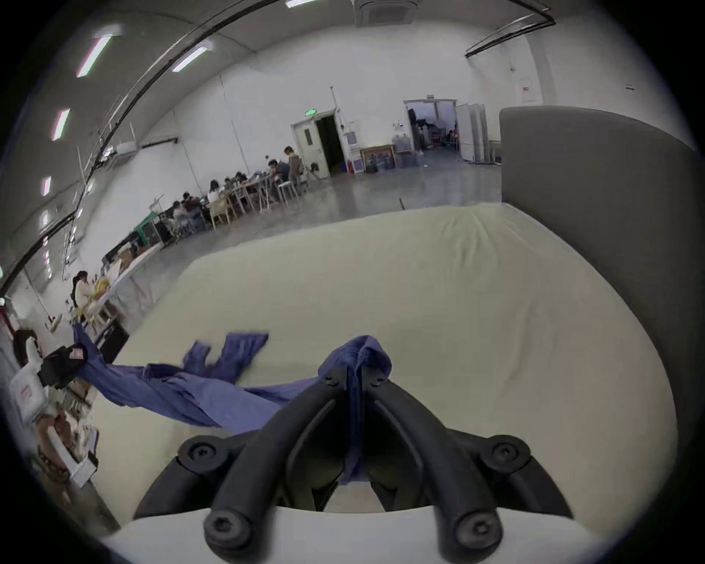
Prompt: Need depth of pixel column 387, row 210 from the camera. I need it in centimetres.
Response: 253.8 centimetres.

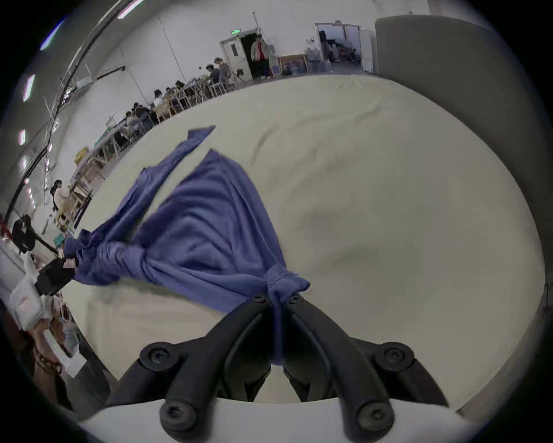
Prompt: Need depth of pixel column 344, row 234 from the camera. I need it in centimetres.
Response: 16.2 centimetres.

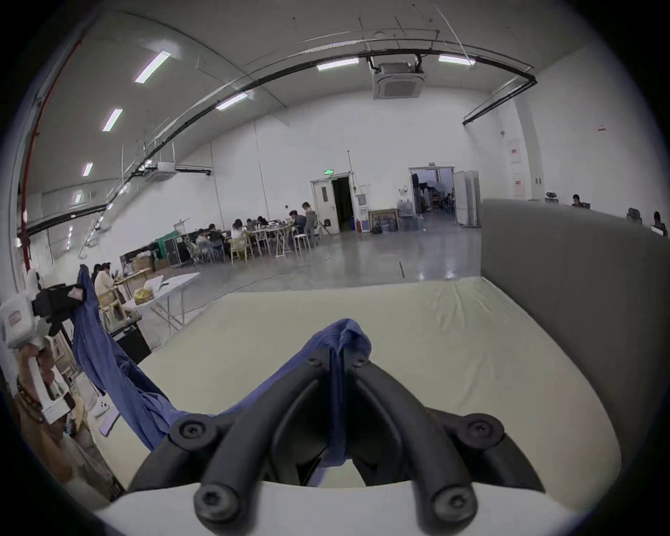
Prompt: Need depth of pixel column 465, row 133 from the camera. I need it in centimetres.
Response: 518.8 centimetres.

